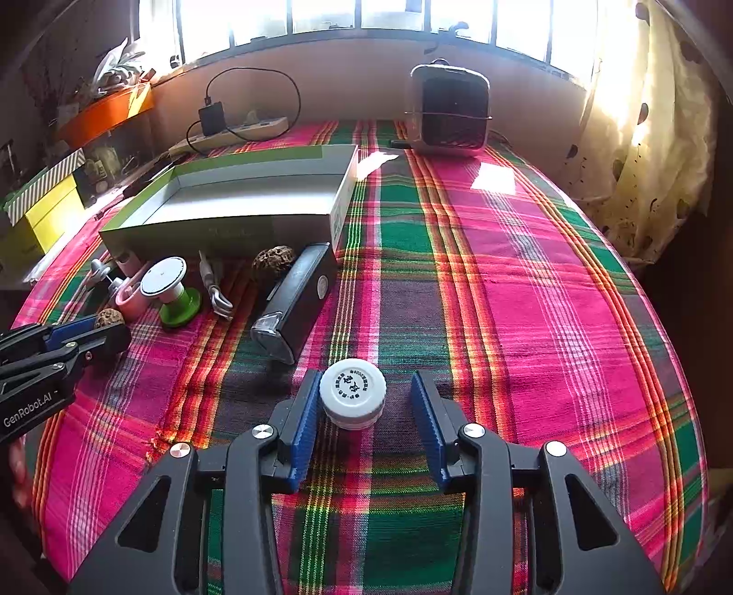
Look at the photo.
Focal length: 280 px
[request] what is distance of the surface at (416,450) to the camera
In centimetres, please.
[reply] Looks like 10.7 cm.
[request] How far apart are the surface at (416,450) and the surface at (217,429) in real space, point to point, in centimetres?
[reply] It comes to 9.0 cm.
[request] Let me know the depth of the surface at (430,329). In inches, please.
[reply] 5.8 in, roughly.
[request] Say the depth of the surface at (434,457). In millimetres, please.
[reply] It's roughly 76 mm from the lens.
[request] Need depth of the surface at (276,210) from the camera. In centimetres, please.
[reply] Depth: 22.9 cm.
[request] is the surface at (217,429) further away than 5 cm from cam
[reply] Yes
